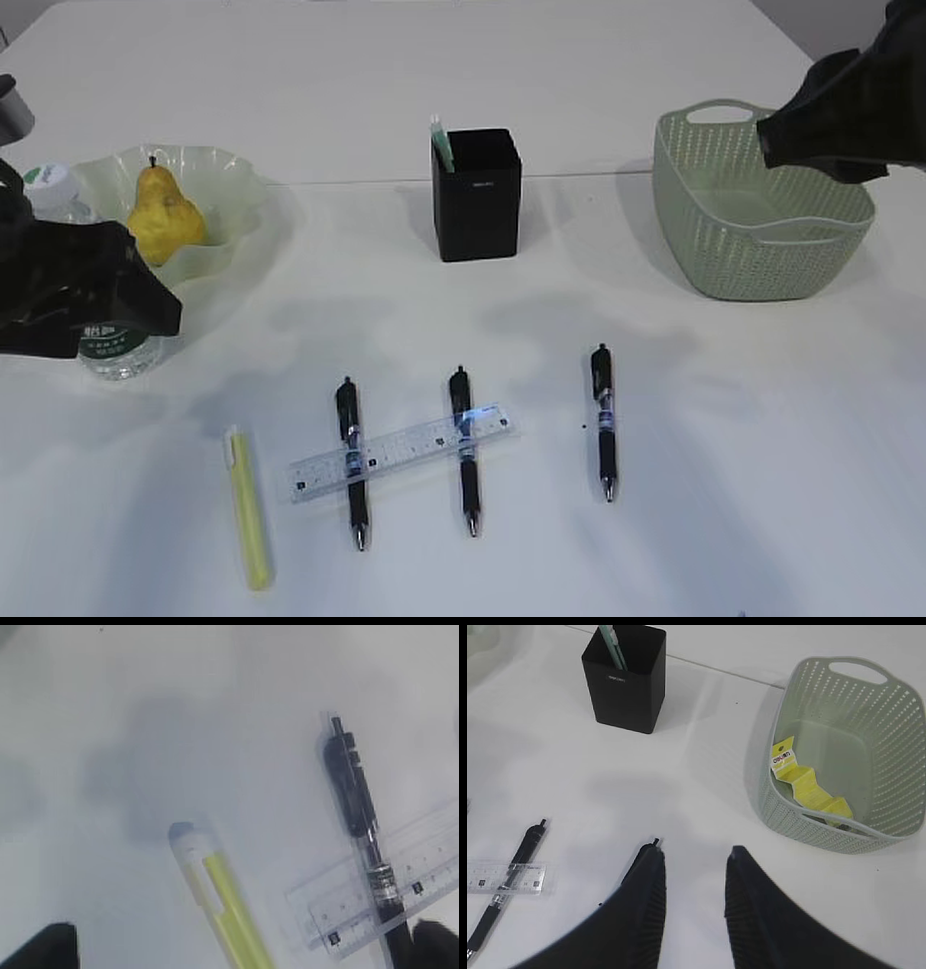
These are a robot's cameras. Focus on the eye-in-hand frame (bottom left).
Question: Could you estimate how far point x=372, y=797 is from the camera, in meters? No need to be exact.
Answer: 0.29 meters

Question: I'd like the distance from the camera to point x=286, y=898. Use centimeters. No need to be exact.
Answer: 27 centimeters

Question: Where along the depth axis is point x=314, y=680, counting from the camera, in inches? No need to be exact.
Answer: 11 inches

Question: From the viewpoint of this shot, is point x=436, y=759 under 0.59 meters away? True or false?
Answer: true

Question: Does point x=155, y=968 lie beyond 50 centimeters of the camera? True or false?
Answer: false

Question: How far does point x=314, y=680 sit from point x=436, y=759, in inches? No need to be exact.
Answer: 3 inches

